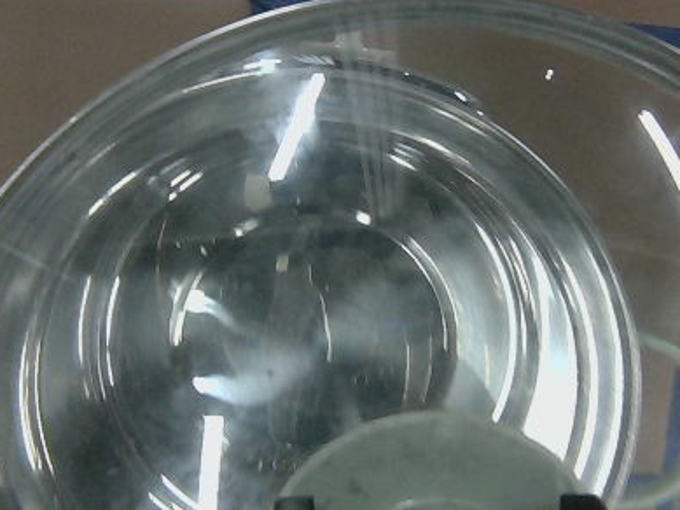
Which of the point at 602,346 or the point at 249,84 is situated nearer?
the point at 249,84

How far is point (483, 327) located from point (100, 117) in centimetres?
16.1

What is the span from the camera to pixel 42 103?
409 millimetres

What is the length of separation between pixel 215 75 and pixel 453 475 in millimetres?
123

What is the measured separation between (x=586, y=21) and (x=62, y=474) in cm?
19.7

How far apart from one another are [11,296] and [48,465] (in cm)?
5.6

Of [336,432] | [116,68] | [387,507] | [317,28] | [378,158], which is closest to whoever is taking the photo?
[387,507]

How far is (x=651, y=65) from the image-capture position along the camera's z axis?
19.8 centimetres

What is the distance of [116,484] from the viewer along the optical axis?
0.264 m

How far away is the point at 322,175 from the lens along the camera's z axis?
272 millimetres

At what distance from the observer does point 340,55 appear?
22.1 centimetres

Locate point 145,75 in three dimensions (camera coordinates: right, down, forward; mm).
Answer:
(-50, -46, 209)

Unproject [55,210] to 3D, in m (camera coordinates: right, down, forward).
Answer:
(-0.076, -0.012, 0.219)

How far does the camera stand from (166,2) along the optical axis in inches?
15.77

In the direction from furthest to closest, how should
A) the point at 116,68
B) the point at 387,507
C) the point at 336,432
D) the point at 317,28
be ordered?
the point at 116,68
the point at 336,432
the point at 317,28
the point at 387,507

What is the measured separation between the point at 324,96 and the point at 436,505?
0.423ft

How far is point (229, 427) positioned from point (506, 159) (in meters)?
0.136

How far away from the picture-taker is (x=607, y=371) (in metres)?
0.289

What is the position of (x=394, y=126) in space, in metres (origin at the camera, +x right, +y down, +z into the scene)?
(0.017, -0.040, 0.252)

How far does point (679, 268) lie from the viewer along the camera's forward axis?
42.1cm

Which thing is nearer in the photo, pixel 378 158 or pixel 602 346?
pixel 378 158

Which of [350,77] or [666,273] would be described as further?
[666,273]

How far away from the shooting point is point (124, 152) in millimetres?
224
